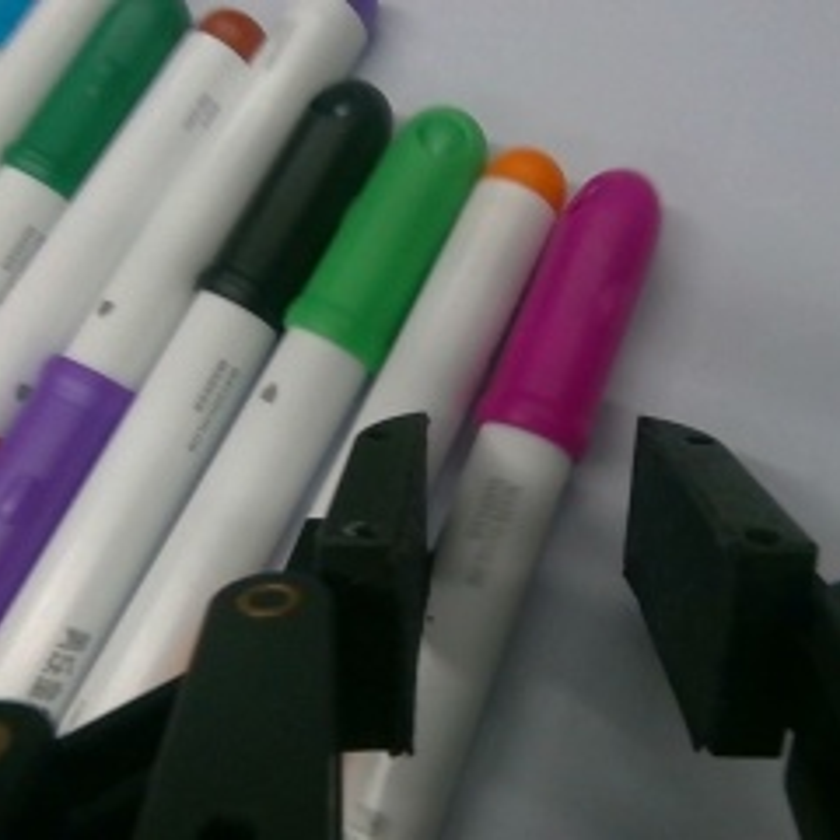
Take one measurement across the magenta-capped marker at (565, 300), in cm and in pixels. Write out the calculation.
True size ≈ 1.6 cm
Edges: (531, 287), (626, 323)
Size in pixels = √((626 − 531)² + (323 − 287)²) = 102 px
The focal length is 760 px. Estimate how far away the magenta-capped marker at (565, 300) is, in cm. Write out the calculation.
Depth = focal length × true size ÷ size in pixels = 760 × 1.6 ÷ 102 = 11.9 cm
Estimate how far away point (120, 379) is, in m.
0.122
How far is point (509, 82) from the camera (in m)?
0.142
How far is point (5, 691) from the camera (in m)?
0.109
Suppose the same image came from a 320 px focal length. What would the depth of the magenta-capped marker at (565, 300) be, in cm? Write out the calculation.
Depth = focal length × true size ÷ size in pixels = 320 × 1.6 ÷ 102 = 5.0 cm
